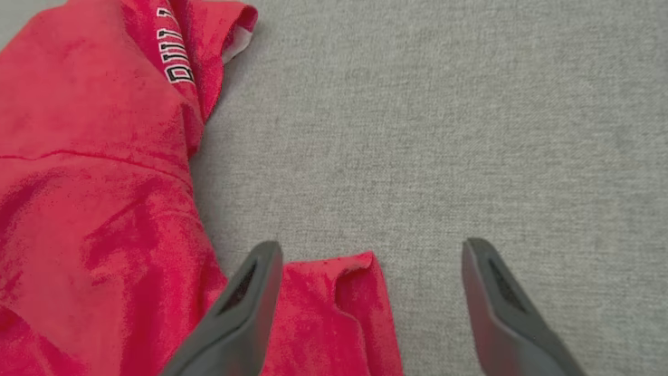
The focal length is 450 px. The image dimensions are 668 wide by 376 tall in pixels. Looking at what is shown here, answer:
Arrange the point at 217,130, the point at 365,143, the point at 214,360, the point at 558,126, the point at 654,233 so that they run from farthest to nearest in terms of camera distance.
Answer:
the point at 217,130 > the point at 365,143 > the point at 558,126 > the point at 654,233 > the point at 214,360

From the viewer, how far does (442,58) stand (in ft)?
0.613

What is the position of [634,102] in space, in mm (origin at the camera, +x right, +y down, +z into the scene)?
(100, -29, 143)

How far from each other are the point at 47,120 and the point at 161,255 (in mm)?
70

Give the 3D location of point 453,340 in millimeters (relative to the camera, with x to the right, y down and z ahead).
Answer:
(37, 48, 136)

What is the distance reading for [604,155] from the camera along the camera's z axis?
0.139 m

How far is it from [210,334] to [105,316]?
10.0 centimetres

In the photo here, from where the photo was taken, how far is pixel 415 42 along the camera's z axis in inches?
7.80

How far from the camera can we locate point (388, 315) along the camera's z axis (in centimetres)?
14.3

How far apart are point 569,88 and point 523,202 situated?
4.7 cm

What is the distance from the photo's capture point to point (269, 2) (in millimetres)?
264

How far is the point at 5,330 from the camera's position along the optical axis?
0.197 m

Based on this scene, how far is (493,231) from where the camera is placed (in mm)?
143

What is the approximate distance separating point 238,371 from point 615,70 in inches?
6.13

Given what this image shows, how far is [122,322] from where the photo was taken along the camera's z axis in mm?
153

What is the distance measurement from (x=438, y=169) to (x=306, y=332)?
7.4cm

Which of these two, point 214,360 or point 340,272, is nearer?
point 214,360

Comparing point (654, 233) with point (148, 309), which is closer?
point (654, 233)

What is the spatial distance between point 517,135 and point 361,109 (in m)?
0.067

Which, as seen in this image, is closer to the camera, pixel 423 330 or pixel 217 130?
pixel 423 330

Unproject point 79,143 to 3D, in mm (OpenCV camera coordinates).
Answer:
(-91, -16, 166)

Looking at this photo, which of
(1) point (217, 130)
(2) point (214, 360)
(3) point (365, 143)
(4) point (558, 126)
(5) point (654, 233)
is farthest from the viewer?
(1) point (217, 130)

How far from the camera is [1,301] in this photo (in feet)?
0.573
